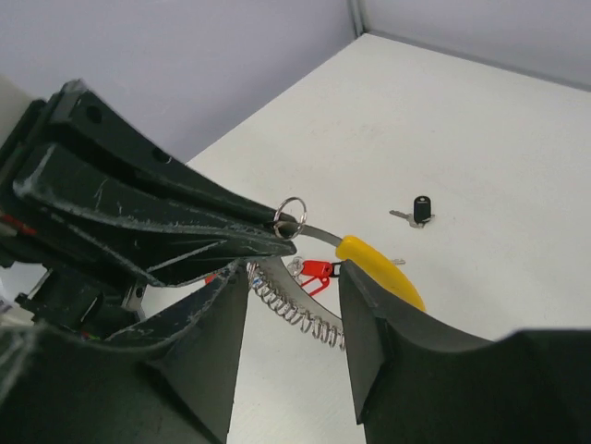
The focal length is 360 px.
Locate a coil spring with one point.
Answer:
(295, 311)

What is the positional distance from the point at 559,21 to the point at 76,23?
0.736 metres

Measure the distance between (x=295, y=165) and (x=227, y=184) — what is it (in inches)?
5.12

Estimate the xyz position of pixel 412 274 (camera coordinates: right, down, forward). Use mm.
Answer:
(141, 61, 439)

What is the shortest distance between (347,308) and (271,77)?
786 mm

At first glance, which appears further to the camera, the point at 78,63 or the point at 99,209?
the point at 78,63

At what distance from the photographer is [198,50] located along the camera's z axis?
698 mm

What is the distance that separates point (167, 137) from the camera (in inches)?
29.79

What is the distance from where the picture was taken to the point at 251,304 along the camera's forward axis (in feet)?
1.598

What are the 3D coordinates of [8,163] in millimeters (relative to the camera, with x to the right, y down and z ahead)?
(-111, -24, 137)

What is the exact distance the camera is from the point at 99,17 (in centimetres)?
58.3

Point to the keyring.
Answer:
(291, 217)

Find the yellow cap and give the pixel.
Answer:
[379,273]

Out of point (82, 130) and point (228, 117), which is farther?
point (228, 117)

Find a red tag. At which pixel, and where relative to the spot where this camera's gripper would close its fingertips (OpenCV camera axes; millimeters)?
(316, 271), offset (27, 45, 329)

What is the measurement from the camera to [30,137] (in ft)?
0.467

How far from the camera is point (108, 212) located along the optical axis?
0.147 metres

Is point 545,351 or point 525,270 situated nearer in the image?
point 545,351

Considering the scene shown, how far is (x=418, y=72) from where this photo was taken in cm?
67.3

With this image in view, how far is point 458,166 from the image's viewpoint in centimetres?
51.2

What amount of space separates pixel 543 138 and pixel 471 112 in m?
0.114
